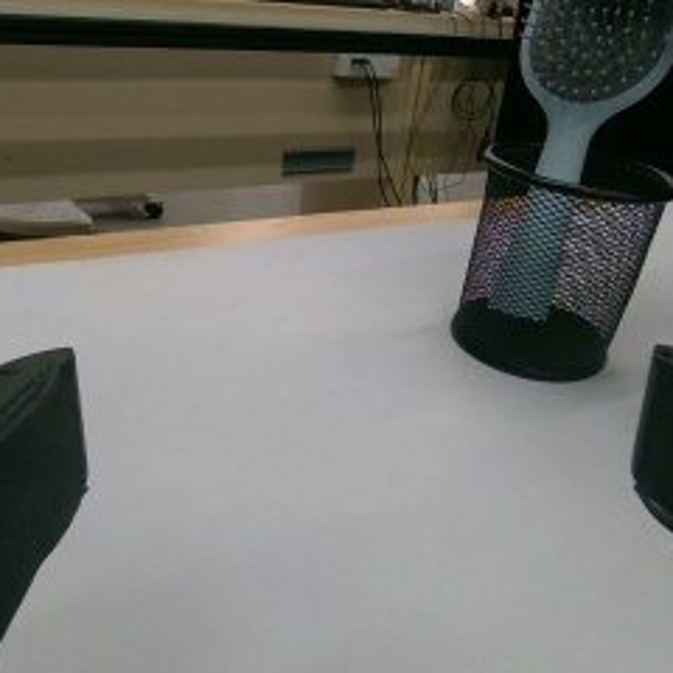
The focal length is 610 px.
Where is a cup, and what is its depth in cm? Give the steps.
Location: (545, 295)
Edges: (473, 247), (635, 280)
Size in pixels = sqrt((635 - 473)**2 + (280 - 247)**2) = 165 px
Physical size ~ 7.5 cm
Distance = focal length * physical size / size in pixels = 610 * 7.5 / 165 = 27.7 cm
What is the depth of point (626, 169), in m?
0.304
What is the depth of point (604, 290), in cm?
28.0
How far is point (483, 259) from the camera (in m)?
0.305
